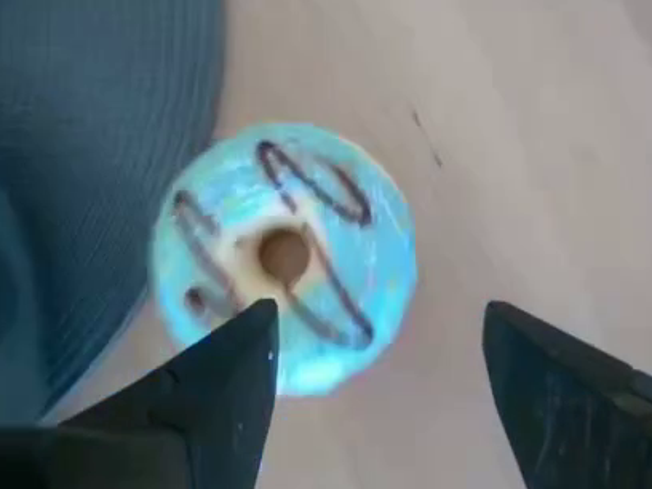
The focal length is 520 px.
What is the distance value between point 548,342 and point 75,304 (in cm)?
16.3

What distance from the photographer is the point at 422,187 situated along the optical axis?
167 mm

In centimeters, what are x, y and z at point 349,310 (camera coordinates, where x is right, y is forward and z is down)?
(0.6, 14.3, 1.8)

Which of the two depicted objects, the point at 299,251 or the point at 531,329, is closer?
the point at 531,329

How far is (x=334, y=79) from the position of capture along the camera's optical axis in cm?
17.5

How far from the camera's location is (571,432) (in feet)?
0.242

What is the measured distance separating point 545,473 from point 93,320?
15.7 cm

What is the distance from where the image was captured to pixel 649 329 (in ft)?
0.497

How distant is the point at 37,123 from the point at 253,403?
6.32 inches

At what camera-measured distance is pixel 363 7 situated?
17.4 centimetres

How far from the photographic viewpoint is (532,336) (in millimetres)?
86

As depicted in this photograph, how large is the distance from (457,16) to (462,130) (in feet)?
0.123

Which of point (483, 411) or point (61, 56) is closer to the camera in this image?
point (483, 411)

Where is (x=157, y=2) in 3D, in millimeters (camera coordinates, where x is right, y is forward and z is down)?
(-60, 186, -86)

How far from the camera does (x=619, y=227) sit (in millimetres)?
155

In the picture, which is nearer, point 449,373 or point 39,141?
point 449,373

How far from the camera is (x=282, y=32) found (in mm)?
179
